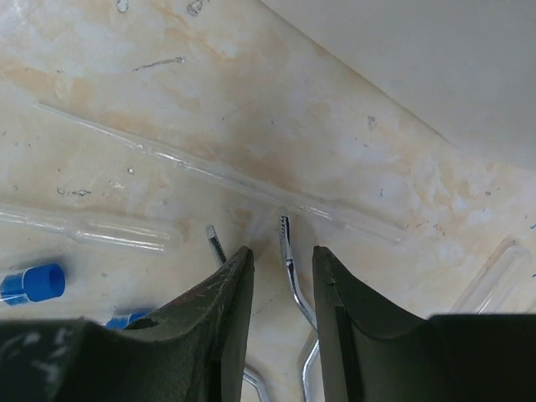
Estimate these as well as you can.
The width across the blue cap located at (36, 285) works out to 1.2 centimeters.
